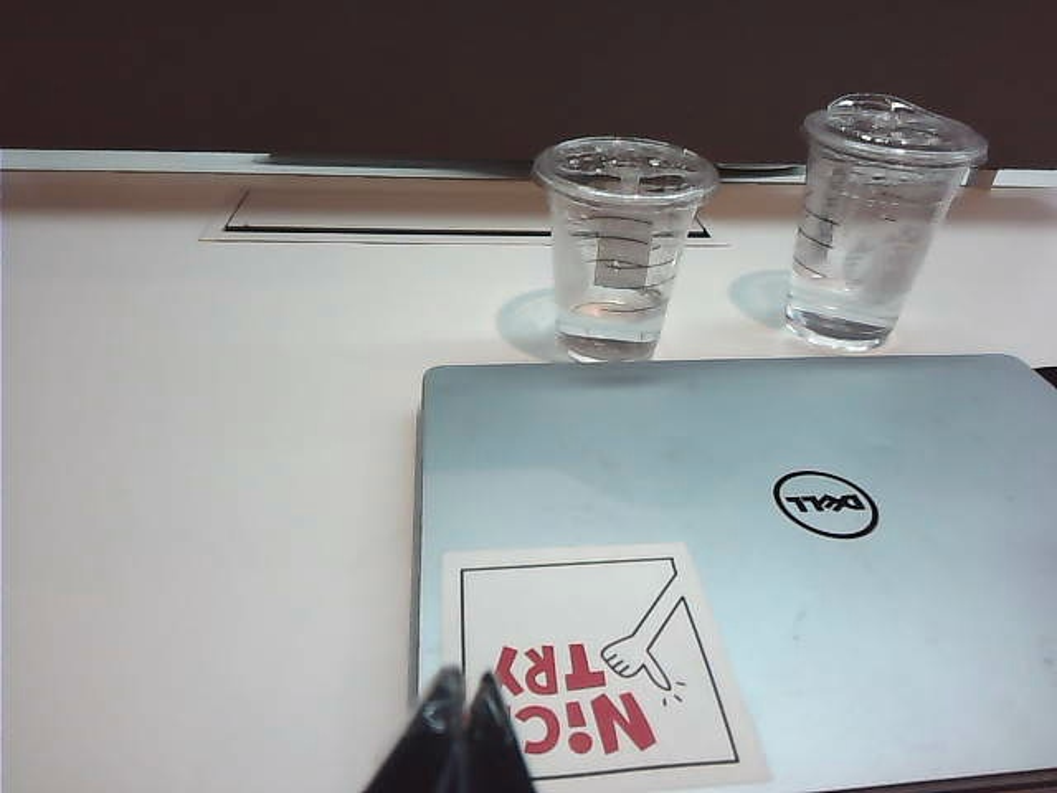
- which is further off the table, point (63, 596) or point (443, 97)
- point (443, 97)
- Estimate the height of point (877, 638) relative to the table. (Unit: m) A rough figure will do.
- 0.02 meters
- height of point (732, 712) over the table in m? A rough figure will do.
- 0.02 meters
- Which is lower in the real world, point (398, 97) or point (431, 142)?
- point (431, 142)
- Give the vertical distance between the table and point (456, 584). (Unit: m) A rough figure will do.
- 0.02 meters
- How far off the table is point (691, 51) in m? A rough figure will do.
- 0.12 meters
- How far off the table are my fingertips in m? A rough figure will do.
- 0.14 meters
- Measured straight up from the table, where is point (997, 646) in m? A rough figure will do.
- 0.02 meters
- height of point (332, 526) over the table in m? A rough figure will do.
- 0.00 meters
